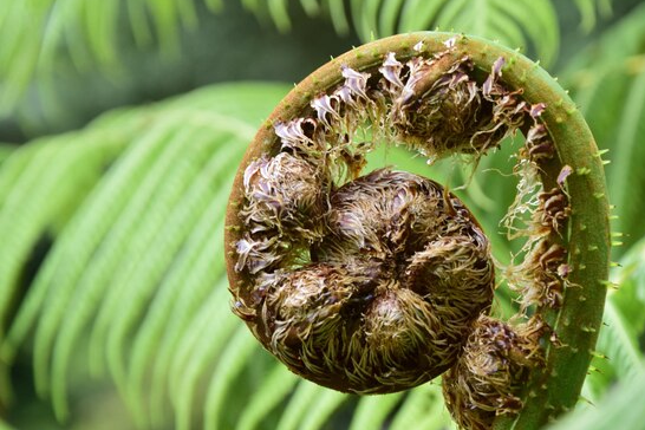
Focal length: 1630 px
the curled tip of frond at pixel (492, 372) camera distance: 0.398 meters
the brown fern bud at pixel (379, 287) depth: 0.420 meters
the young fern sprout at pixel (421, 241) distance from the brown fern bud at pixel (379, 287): 0.016 meters
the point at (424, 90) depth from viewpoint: 0.401 meters
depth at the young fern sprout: 0.423 meters
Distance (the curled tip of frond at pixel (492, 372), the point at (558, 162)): 0.054 meters
